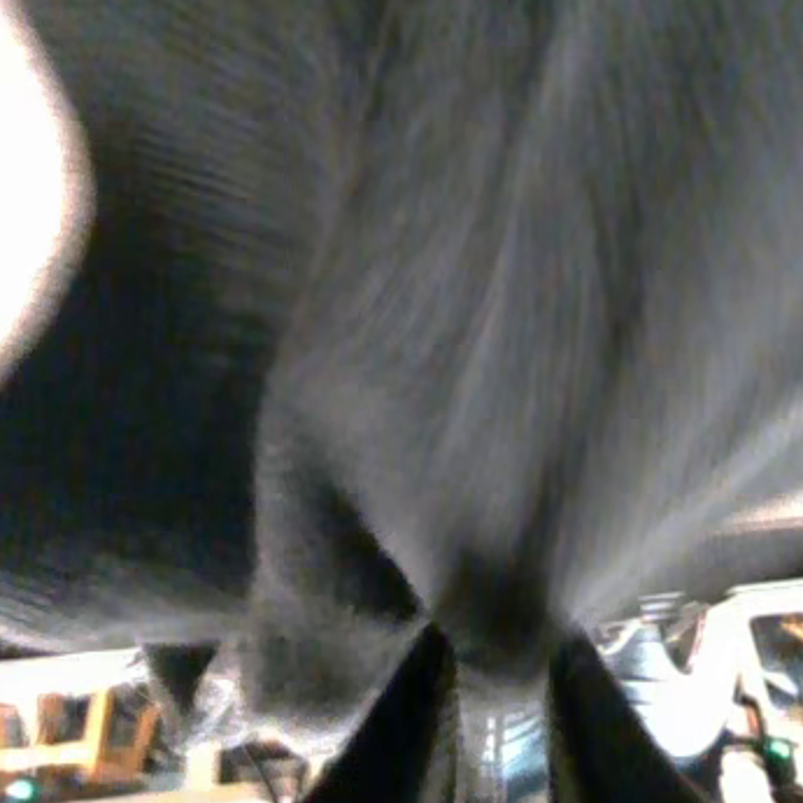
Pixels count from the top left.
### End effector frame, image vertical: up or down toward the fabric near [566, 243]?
Should be up.

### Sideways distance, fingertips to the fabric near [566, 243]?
About 11 millimeters right, I think.

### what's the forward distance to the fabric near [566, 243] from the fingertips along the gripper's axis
Approximately 72 millimeters.

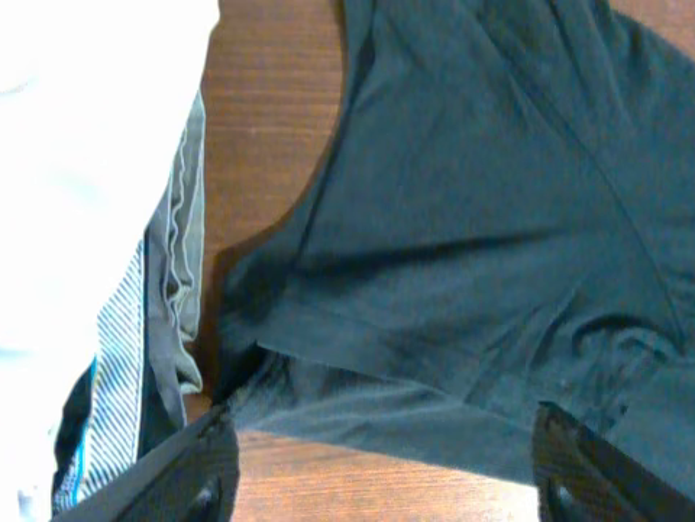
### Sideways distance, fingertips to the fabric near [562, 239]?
About 95 millimeters right, I think.

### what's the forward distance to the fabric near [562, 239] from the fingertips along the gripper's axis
Approximately 166 millimeters.

